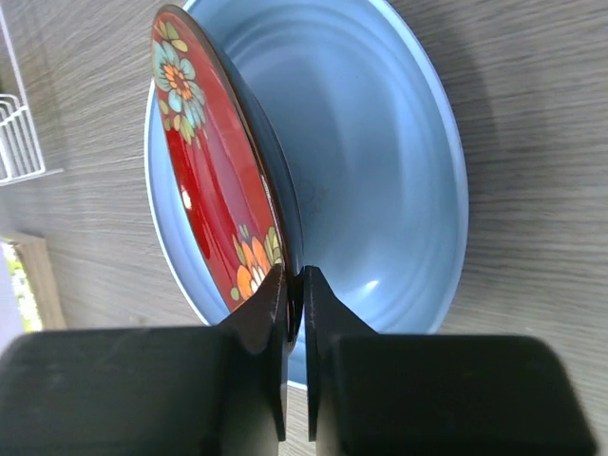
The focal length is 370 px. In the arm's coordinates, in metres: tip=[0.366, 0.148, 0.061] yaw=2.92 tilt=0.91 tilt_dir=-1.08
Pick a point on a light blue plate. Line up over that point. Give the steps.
Light blue plate: pixel (343, 80)
Going straight down, the gripper lands at: (346, 252)
Gap right in the picture ≈ -0.001 m
Gap up in the picture ≈ 0.076 m
Picture right, in the arm's axes = (cos(yaw), sin(yaw)) = (cos(2.92), sin(2.92)) = (-0.976, 0.220)
Picture up, in the arm's axes = (-sin(yaw), cos(yaw)) = (-0.220, -0.976)
Move = gap right × picture right + gap up × picture up = -0.001 × (-0.976, 0.220) + 0.076 × (-0.220, -0.976) = (-0.016, -0.074) m
Goal = tip + move = (0.366, 0.148) + (-0.016, -0.074) = (0.350, 0.074) m
Length of the move = √((-0.016)² + (-0.074)²) = 0.076 m
Already lined up (within 0.02 m)? 0.076 ≥ 0.02, so no
